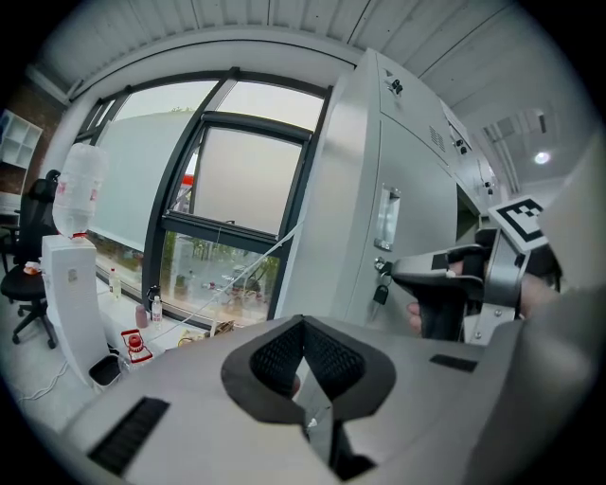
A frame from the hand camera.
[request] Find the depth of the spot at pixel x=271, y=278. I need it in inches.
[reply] It's roughly 41.8 inches from the lens.
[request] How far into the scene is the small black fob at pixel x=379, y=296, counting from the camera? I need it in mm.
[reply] Close to 186 millimeters.
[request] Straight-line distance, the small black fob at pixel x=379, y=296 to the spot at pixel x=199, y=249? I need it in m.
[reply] The distance is about 1.165 meters.
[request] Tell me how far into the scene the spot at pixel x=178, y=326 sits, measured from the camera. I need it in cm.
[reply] I'd say 68.7 centimeters.
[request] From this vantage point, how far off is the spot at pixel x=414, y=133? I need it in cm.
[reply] Its depth is about 23.2 centimeters.
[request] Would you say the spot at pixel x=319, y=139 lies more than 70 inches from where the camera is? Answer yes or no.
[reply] No.
